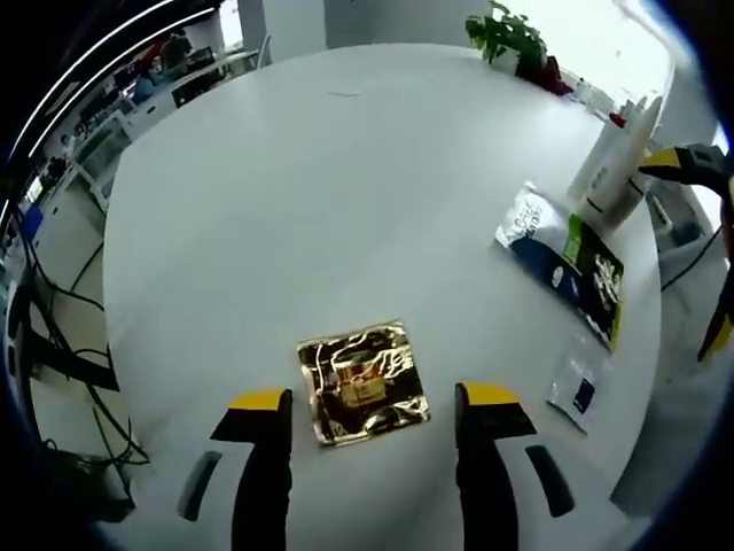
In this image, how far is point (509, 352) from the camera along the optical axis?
131mm

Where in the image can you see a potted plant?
(510, 30)

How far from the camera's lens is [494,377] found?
124 millimetres

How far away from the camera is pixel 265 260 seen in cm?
16.2

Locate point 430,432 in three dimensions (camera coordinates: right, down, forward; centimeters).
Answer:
(3.2, 8.6, 11.1)

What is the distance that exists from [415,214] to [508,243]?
0.258 feet

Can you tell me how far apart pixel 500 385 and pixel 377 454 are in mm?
82

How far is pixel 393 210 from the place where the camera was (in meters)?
0.184

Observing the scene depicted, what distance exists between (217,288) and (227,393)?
75 millimetres

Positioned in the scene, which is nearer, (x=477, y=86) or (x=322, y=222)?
(x=322, y=222)

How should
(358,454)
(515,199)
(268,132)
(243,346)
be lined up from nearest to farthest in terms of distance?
1. (358,454)
2. (243,346)
3. (515,199)
4. (268,132)

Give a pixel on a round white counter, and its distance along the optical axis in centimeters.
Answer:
[299,195], 19.3 centimeters

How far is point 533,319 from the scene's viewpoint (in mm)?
141

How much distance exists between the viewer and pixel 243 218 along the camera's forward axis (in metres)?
0.182

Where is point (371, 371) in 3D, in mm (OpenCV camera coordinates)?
(-1, 53, 128)

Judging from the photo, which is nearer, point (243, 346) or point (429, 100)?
point (243, 346)

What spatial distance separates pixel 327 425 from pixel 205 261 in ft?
0.498

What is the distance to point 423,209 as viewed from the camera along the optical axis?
18.5 centimetres

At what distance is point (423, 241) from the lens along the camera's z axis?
0.170m
